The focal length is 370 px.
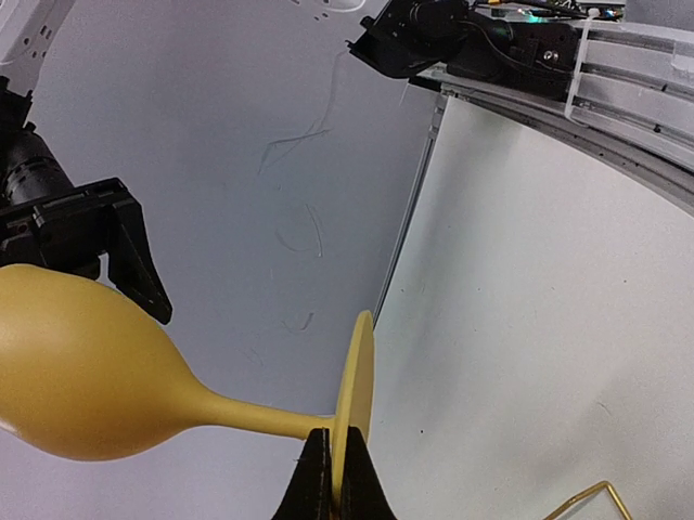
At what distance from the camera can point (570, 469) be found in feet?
0.736

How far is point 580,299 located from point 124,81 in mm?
575

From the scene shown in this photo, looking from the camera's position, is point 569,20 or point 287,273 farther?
point 287,273

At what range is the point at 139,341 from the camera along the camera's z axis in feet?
0.343

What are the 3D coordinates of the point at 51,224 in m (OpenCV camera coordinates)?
(-0.164, -0.017, 0.168)

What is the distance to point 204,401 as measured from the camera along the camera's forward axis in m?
0.105

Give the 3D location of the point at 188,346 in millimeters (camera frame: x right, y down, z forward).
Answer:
(-285, 177, 653)

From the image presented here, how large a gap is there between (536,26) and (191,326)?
26.58 inches

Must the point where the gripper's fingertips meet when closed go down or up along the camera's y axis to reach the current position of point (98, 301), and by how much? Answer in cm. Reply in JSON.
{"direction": "up", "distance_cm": 3.7}

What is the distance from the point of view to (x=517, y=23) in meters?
0.273

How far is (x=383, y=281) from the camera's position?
2.169 feet

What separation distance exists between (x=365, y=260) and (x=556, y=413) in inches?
16.53

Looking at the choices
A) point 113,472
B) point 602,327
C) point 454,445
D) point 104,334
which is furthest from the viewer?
point 113,472

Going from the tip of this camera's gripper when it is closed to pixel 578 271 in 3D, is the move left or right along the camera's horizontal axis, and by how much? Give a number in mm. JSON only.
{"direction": "right", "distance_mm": 194}

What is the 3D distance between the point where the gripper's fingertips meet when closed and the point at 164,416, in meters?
0.055

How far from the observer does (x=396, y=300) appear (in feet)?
1.883

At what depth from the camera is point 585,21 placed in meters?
0.214

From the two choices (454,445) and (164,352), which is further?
(454,445)

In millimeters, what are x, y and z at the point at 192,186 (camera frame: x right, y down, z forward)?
(-212, -98, 508)

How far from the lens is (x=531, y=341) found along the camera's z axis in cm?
29.7

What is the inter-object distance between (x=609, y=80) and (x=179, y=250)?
59.0 centimetres

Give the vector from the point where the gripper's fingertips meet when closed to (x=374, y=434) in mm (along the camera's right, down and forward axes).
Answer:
(68, 273, 515)

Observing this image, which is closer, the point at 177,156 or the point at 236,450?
the point at 177,156

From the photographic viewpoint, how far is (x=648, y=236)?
0.624ft

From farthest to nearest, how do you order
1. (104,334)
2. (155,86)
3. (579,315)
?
(155,86), (579,315), (104,334)

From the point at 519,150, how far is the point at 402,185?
0.851 ft

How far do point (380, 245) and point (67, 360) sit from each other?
1.828 ft
